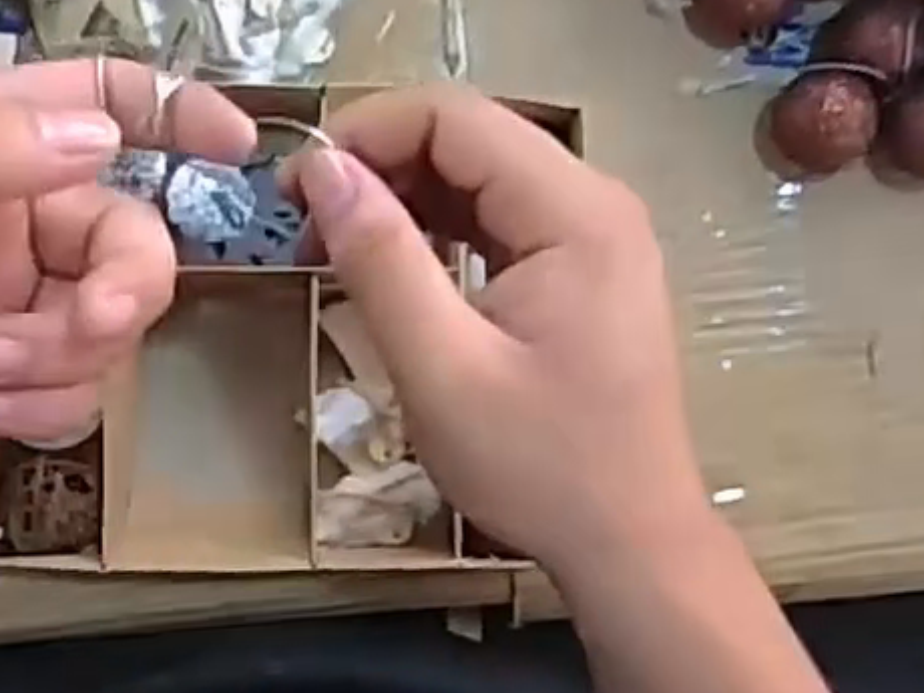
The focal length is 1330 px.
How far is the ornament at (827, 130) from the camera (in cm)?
50.3
